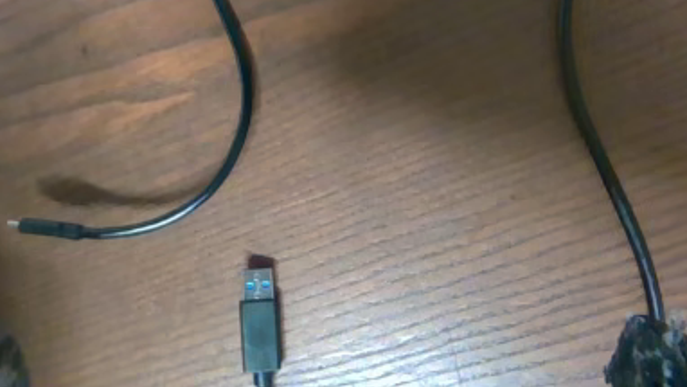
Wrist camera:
Prompt: please estimate depth for point (83, 285)
Don't use digits.
Response: Twenty-five centimetres

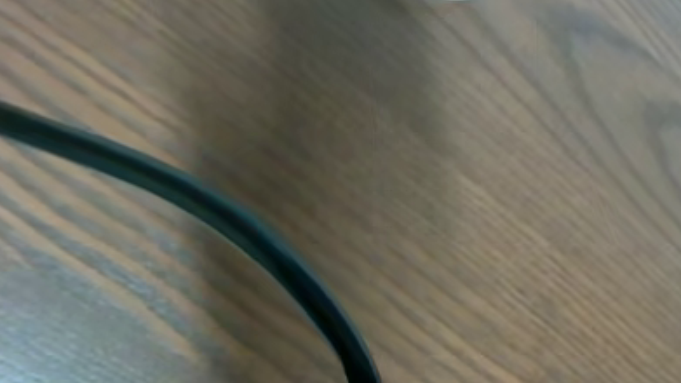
Prompt: please estimate depth for point (35, 77)
Don't use digits.
Response: Twenty-three centimetres

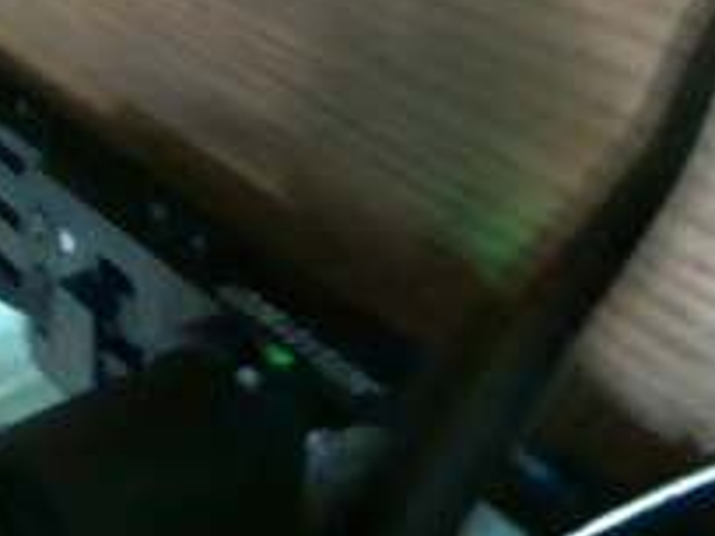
Prompt: please estimate depth for point (366, 155)
Don't use digits.
Response: Twenty-five centimetres

